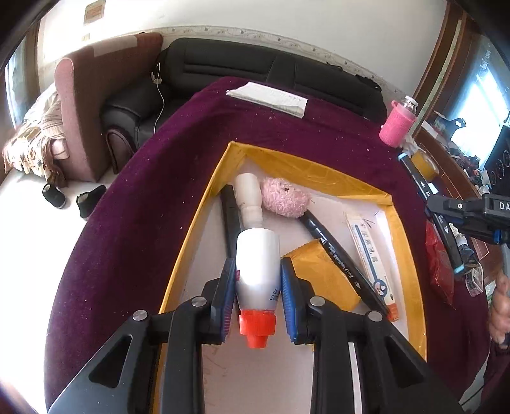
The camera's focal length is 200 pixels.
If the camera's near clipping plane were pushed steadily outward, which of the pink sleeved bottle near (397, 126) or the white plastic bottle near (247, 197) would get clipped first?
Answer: the white plastic bottle
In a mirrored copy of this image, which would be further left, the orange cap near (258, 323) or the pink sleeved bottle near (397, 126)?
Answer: the pink sleeved bottle
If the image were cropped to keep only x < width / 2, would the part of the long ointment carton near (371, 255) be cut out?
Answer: yes
